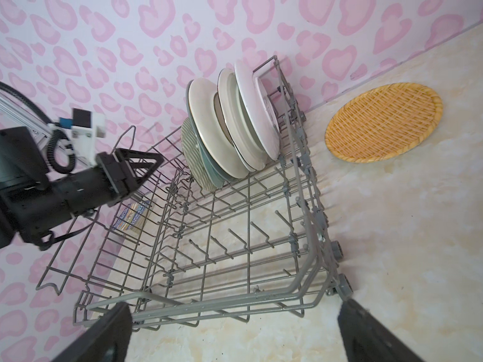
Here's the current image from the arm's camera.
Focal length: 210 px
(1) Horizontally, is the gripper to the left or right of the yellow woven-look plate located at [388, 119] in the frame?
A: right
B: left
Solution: B
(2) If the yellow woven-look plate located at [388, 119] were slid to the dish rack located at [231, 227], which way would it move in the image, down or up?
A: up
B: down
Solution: B
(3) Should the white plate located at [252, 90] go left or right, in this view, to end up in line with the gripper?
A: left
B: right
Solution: A
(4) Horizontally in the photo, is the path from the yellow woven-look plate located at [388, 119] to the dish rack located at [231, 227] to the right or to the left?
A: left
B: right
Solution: A
